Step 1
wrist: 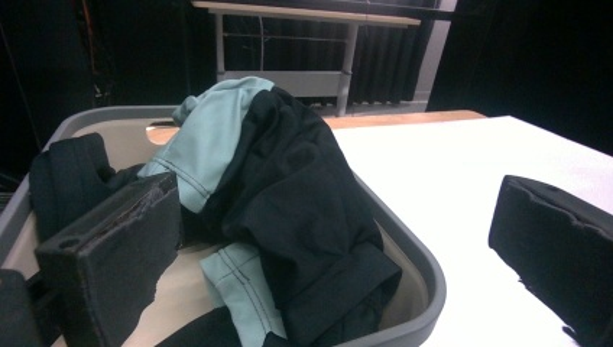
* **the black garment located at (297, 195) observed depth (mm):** 159
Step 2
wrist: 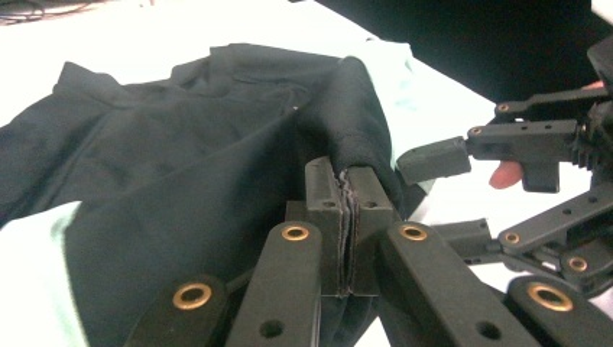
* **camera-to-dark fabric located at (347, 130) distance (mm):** 124
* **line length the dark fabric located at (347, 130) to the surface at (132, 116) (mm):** 181
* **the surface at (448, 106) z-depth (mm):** 360
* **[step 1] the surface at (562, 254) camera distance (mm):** 68
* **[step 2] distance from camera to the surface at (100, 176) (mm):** 190
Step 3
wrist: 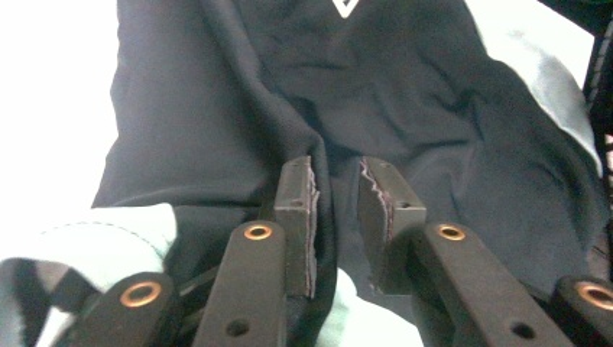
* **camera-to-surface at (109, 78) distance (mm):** 166
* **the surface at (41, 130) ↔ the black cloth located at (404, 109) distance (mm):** 192
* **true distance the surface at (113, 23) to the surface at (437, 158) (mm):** 209
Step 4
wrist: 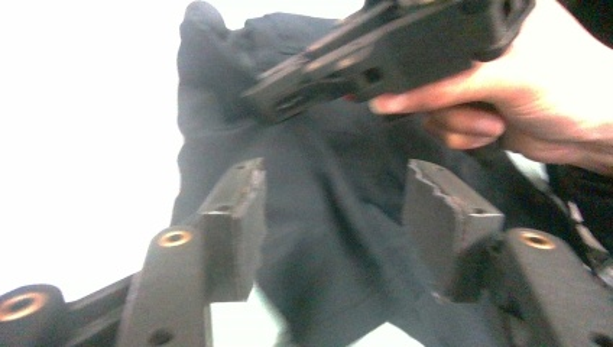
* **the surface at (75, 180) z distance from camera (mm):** 181
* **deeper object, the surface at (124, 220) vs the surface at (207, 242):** surface at (124, 220)
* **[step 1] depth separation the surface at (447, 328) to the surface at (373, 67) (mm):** 2188
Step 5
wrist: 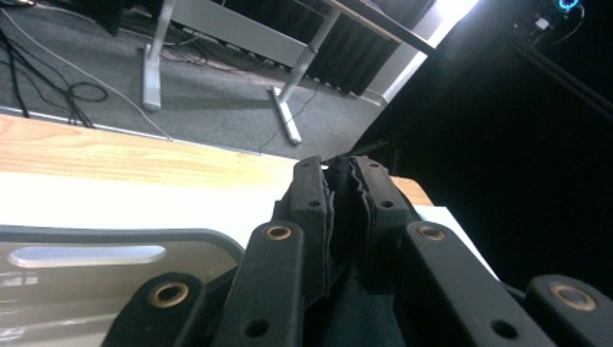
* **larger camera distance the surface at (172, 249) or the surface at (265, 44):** surface at (265, 44)
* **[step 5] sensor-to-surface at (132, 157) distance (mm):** 372
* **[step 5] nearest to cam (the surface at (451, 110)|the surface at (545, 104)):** surface at (545, 104)
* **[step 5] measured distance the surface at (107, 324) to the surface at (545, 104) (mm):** 1449
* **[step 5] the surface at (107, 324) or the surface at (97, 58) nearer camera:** surface at (107, 324)
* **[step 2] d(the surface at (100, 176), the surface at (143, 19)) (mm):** 295
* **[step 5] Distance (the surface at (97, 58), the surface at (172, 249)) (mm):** 1507
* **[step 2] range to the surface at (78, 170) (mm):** 189
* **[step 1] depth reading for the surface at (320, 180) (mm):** 166
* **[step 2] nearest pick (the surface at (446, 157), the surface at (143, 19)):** surface at (446, 157)
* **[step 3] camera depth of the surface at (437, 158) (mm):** 187
